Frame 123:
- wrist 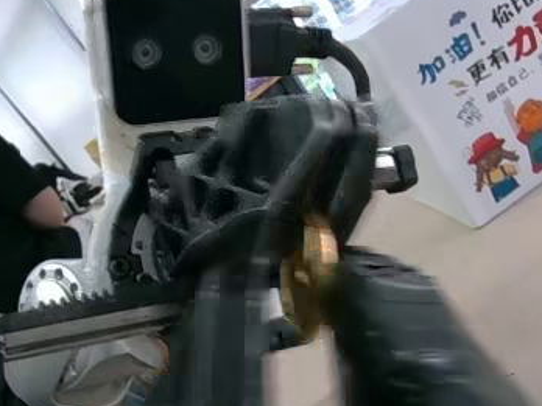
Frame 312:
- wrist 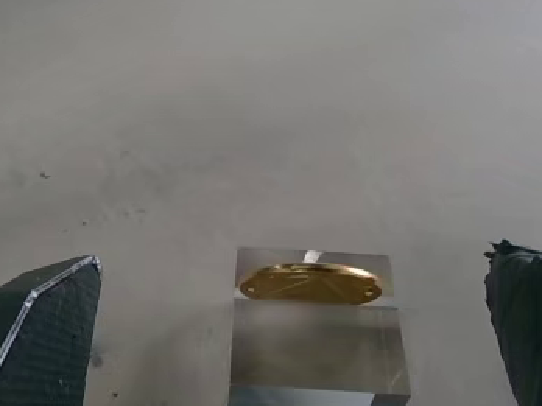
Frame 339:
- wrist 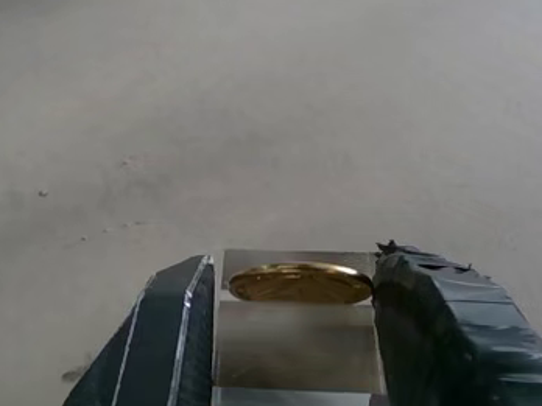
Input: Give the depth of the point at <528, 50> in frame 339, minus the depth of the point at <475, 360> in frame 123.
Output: 148 millimetres
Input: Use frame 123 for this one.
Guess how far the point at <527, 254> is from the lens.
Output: 321 millimetres
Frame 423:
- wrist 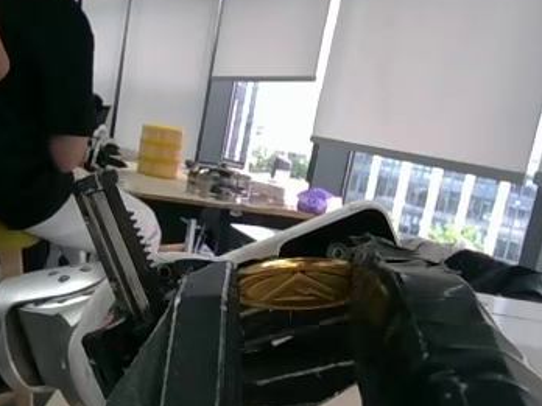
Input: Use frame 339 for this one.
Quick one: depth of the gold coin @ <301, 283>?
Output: 102 millimetres
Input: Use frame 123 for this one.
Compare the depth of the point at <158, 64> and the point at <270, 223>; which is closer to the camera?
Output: the point at <270, 223>
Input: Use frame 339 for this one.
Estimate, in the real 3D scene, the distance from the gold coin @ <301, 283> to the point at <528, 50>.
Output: 155 millimetres
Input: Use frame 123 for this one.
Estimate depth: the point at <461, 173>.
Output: 366 millimetres
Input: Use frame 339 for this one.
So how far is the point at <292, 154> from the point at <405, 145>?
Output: 32 millimetres
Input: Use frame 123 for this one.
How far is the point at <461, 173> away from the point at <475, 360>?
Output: 312 millimetres
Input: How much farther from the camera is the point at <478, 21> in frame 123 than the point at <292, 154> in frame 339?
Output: 190 millimetres
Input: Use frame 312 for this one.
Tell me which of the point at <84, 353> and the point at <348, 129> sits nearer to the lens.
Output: the point at <84, 353>
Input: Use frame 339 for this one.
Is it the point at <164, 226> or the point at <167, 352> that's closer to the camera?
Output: the point at <167, 352>
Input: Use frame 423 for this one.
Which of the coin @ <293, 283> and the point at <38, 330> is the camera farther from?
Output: the point at <38, 330>
